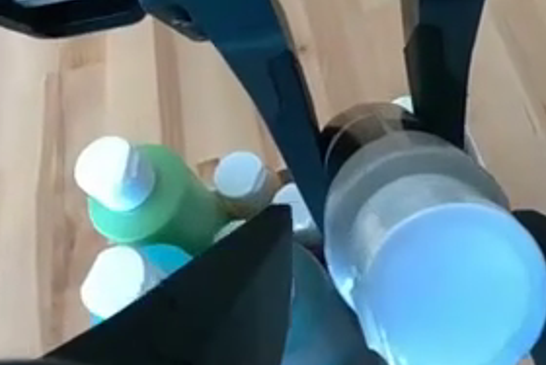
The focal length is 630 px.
**Question:** Before I do anything, I need to know how wide the white cap seen at (116, 176) is. (in inches) Just the number.
**Answer:** 1.3

**Question:** How far does the white cap seen at (116, 176) lie from the point of view of this shot in inches? Just the number.
**Answer:** 10.4

**Question:** What's the camera's distance to the green bottle in inches? Just the number.
**Answer:** 11.1

